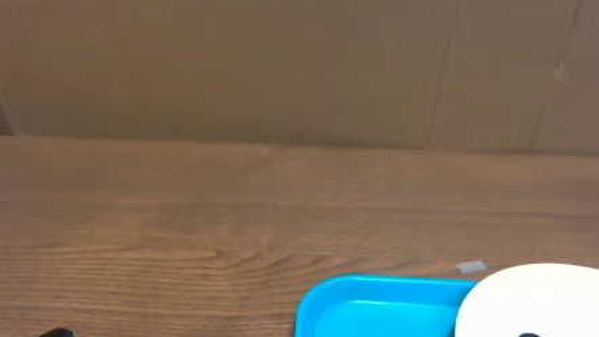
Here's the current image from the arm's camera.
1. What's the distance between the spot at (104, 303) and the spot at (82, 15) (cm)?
41.1 centimeters
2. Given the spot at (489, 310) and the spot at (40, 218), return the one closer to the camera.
the spot at (489, 310)
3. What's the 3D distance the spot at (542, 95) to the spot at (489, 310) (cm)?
38.4 centimeters
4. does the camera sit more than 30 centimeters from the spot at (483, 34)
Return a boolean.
true
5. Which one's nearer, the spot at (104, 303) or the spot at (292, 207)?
the spot at (104, 303)
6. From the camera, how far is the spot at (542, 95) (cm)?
58.0 centimeters
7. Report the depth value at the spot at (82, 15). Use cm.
57.9 centimeters
